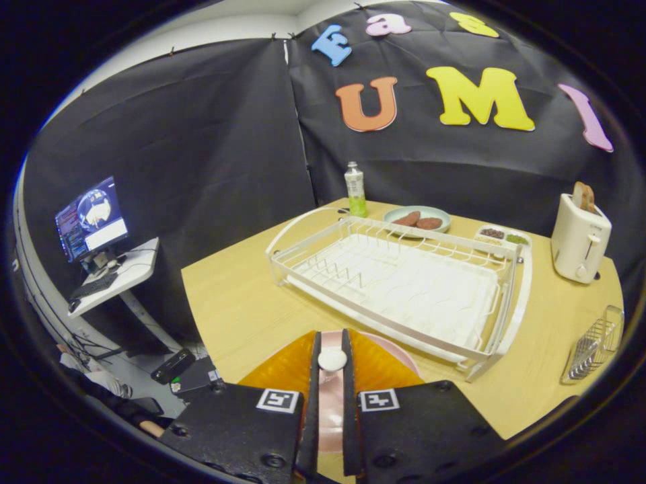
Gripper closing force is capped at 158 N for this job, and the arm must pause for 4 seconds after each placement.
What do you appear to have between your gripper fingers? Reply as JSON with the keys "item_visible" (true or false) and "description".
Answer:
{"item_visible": true, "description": "something pale pink, perhaps a plate"}
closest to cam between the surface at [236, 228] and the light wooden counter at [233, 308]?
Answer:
the light wooden counter at [233, 308]
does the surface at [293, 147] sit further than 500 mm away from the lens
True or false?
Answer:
true
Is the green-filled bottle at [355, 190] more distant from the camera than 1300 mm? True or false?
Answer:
false
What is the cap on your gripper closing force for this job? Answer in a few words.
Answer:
158 N
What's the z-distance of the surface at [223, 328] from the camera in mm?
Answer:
about 330 mm
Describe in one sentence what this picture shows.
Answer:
A gripper reaches over a light wooden table holding a white wire rack, a bottle, a plate of food and a toaster, with black curtains and colourful letters behind and a computer screen off to the left.
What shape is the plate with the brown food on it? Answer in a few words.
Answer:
Round
